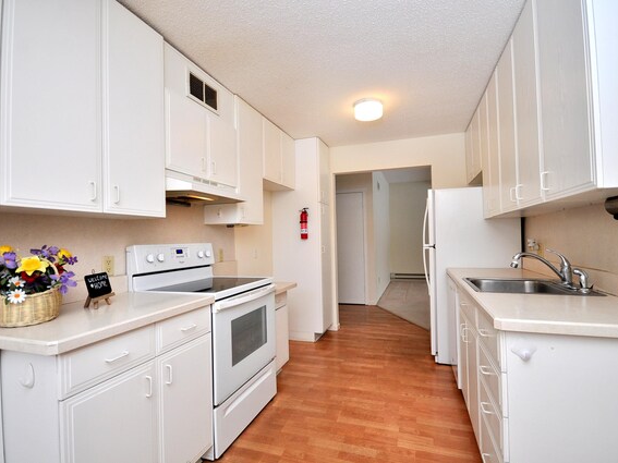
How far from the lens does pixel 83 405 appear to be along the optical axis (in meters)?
1.05

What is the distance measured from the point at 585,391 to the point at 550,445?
0.23 metres

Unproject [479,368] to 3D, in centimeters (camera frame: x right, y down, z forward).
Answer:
(85, 69, 147)

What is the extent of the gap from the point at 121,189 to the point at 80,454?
1.07 meters

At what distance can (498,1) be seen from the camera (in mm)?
1472

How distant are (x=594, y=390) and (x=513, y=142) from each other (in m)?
1.30

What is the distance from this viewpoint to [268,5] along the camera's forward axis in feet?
5.01

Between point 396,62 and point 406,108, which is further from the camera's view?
point 406,108

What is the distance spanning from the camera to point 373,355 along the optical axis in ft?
9.76

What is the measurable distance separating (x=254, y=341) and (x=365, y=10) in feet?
6.74

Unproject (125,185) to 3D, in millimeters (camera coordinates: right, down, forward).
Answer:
(-904, -227, 1530)

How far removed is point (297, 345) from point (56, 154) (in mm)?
2790

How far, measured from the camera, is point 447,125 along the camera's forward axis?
314 cm

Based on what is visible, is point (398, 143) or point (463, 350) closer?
point (463, 350)

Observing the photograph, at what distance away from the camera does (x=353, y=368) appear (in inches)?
106

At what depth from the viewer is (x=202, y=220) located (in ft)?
8.52

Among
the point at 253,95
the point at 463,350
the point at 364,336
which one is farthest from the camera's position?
the point at 364,336

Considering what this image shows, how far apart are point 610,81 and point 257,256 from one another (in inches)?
117

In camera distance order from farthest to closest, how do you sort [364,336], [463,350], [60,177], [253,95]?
[364,336] → [253,95] → [463,350] → [60,177]

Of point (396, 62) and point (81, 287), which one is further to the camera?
point (396, 62)

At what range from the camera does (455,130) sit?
327 centimetres

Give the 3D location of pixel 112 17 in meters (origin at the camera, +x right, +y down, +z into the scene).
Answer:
(-0.93, -1.02, 1.47)

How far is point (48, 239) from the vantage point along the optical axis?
150cm
